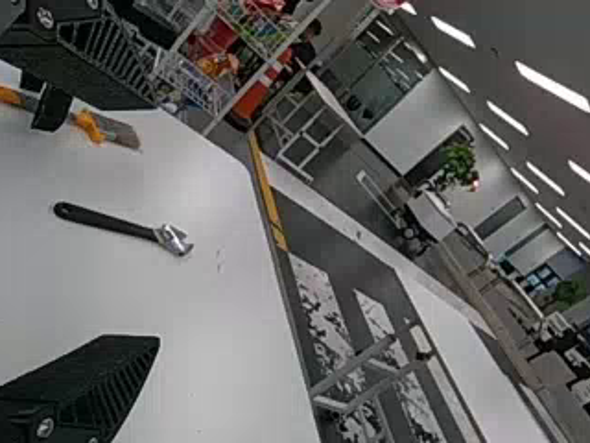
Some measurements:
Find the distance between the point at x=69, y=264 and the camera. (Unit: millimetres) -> I'd estimate 437mm.
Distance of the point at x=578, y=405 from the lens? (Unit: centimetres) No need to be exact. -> I'd estimate 553cm.
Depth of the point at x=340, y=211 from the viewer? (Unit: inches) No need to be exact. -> I'd estimate 168in.
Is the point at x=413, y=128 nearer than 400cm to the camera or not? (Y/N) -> N
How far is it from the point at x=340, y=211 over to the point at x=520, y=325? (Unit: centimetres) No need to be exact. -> 473cm
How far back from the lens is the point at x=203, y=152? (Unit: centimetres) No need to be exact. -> Somewhere near 90cm.
